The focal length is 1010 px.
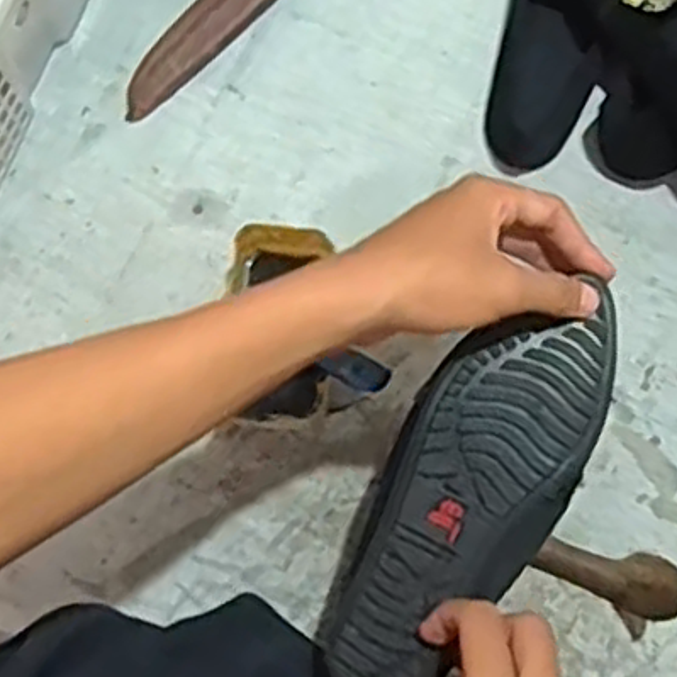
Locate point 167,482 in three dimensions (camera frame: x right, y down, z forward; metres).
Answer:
(-0.115, 0.095, 0.687)

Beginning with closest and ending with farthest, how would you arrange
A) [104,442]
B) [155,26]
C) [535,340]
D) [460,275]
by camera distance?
[104,442]
[460,275]
[535,340]
[155,26]

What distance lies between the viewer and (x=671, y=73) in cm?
65.8

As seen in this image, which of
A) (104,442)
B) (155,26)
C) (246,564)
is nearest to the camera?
(104,442)

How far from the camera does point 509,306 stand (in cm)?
45.4

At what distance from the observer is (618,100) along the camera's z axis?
0.683m

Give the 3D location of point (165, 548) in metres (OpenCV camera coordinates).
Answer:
(-0.113, 0.137, 0.677)

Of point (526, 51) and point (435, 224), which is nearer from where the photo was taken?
point (435, 224)

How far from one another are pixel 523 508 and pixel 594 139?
12.90 inches

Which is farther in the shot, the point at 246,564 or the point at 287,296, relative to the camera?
the point at 246,564

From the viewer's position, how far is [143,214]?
0.721 metres

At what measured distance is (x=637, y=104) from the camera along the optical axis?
67.5cm

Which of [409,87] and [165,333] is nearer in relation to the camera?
[165,333]

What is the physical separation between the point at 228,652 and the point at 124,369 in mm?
205

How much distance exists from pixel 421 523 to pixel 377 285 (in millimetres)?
133

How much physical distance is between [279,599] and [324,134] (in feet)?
1.063

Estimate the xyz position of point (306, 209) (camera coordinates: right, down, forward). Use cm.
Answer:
(-2.3, -9.4, 72.2)

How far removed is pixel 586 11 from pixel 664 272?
0.191 metres

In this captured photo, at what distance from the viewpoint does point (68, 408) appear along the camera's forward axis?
1.257 ft

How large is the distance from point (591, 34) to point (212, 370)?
42.5 cm

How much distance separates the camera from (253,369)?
0.419 metres

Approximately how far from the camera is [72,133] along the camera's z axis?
73.4cm

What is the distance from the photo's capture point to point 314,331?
0.427 m
